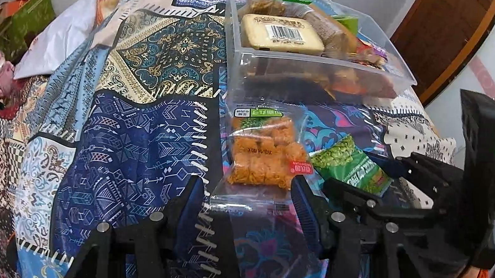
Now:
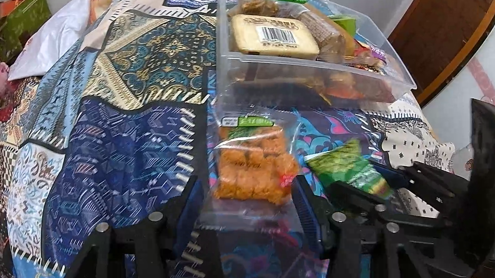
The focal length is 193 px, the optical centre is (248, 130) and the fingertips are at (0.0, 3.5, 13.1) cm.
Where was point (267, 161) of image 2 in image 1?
[277, 149]
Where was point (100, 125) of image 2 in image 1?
[114, 117]
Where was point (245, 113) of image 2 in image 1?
[256, 105]
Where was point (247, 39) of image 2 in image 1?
[258, 37]
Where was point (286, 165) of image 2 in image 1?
[295, 153]
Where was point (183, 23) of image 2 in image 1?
[193, 22]
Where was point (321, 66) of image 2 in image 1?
[326, 62]
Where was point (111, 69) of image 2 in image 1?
[123, 65]
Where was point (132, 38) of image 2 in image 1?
[143, 37]
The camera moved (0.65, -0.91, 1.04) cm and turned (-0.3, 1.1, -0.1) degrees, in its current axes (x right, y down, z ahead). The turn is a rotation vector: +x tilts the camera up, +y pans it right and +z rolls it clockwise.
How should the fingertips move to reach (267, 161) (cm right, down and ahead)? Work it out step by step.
Same point in image 1: (277, 149)
Lens distortion: small
With the camera's turn undone = (277, 149) rotated by (0.3, -1.1, 0.1) degrees = (273, 148)
Parallax in y = 148 − 161 = -13 px
Pixels from centre = 148 − 130 = 18 px
Depth = (focal length × move down − pixels from centre × move ahead) / parallax = (193 × (-0.91) − 18 × 1.04) / (-13) = (-175.63 − 18.72) / (-13) = -194.35 / (-13) = 14.9 cm
Right of the camera = (x − centre x) × depth / focal length = (267 − 248) × 14.9 / 193 = 1.5 cm
Down from the camera = (y − centre y) × depth / focal length = (161 − 130) × 14.9 / 193 = 2.4 cm
Offset = (right, down, depth) − fingertips = (1.5, 2.4, 14.9) − (0.0, 3.5, 13.1) = (1.5, -1.1, 1.8) cm
Is that point where the fingertips would close? no
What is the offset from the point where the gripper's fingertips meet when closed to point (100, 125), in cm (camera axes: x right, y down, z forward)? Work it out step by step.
Same point in image 1: (114, 117)
Lens distortion: too large to triangulate
Depth ≈ 14.4 cm
Right of the camera ≈ -14.1 cm
Down from the camera ≈ -0.5 cm
Offset = (right, down, depth) − fingertips = (-14.1, -0.5, 14.4) − (0.0, 3.5, 13.1) = (-14.1, -4.0, 1.3) cm
Is that point where the fingertips would close? no
